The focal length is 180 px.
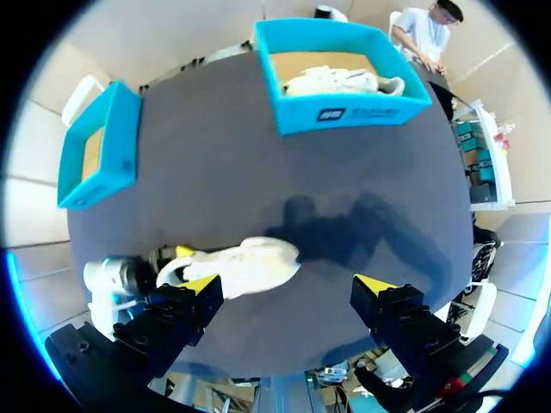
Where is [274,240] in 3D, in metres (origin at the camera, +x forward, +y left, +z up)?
(0.360, 0.027, -0.058)

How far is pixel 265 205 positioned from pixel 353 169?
0.218 m

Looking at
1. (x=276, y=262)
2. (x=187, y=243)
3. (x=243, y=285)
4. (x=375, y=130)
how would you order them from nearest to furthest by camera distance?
(x=243, y=285) → (x=276, y=262) → (x=187, y=243) → (x=375, y=130)

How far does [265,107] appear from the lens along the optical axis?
0.386m

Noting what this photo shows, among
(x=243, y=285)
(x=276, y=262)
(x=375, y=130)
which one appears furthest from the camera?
(x=375, y=130)

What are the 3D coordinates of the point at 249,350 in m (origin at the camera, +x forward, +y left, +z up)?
(0.372, 0.103, -0.372)

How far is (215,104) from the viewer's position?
0.379 meters

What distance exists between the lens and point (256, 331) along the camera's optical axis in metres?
0.375

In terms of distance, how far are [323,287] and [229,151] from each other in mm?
378

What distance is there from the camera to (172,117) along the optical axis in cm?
37.0

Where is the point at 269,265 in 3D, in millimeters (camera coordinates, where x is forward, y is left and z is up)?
(309, 31, -95)

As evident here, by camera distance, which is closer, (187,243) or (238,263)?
(238,263)

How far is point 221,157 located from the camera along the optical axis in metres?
0.378

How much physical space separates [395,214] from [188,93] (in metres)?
0.652

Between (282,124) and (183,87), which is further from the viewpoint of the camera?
(183,87)

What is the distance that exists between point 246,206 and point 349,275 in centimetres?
28.3

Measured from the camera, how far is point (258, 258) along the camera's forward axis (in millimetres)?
307

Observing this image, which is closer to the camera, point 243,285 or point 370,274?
point 243,285

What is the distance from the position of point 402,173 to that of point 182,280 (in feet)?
1.964

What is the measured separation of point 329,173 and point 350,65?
38.0cm

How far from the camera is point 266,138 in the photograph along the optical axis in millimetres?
385

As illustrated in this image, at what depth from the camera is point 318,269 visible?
0.388 meters

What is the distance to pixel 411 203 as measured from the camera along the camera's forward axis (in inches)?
16.04
